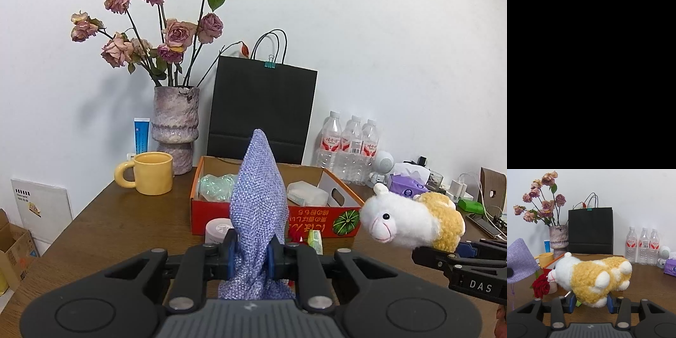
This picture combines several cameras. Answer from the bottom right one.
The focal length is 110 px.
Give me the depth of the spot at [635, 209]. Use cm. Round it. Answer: 61 centimeters
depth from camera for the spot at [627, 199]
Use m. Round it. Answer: 0.60 meters
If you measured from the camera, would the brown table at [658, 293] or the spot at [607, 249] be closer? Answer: the brown table at [658, 293]
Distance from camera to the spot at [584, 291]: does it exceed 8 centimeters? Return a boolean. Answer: true
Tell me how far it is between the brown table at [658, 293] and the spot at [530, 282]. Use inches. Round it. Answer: 22 inches
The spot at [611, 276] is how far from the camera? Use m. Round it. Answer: 0.12 meters
